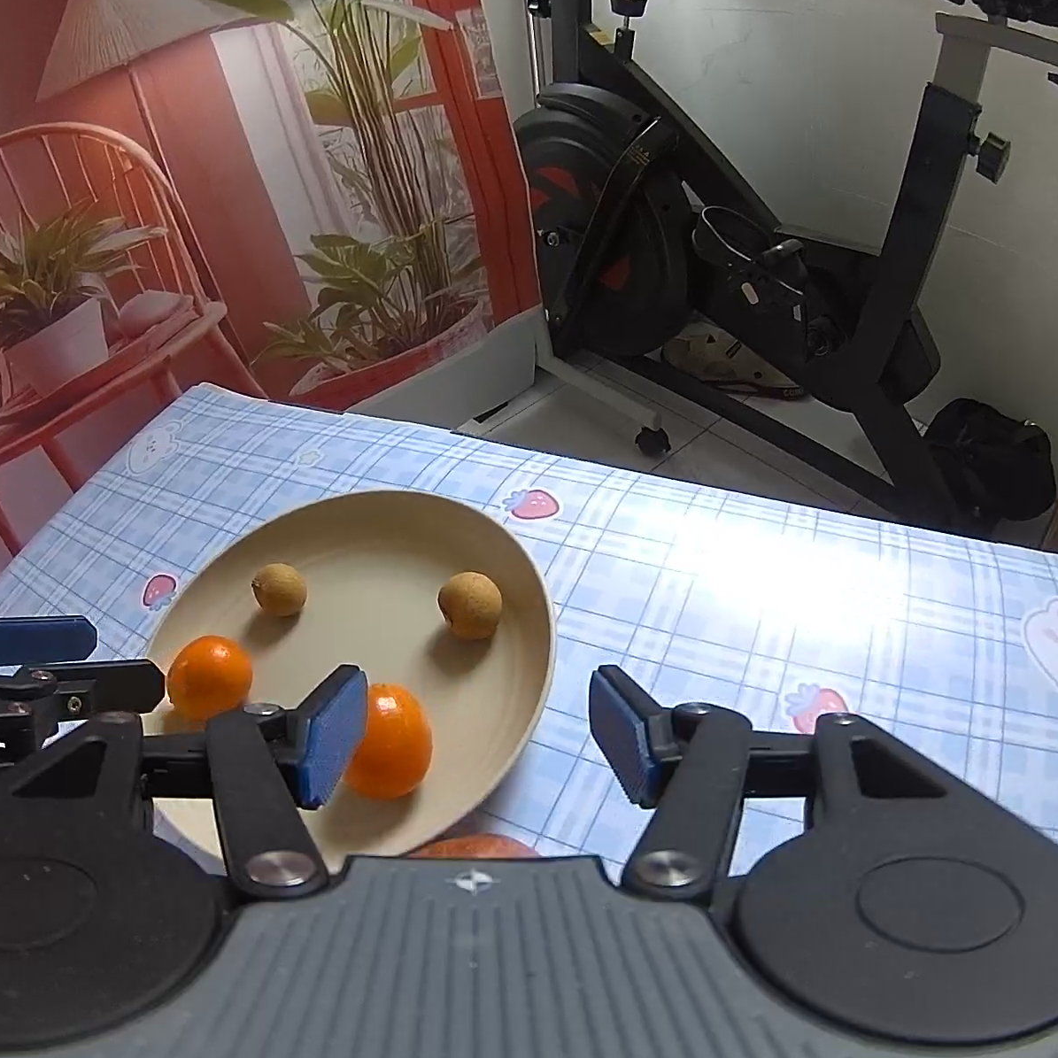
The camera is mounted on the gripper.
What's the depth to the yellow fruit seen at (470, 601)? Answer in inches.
10.7 in
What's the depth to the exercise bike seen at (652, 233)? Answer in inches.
36.2 in
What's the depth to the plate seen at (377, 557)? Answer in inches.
12.9 in
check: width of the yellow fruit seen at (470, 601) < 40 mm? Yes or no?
Yes
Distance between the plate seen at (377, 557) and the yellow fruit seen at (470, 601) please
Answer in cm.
7.3 cm
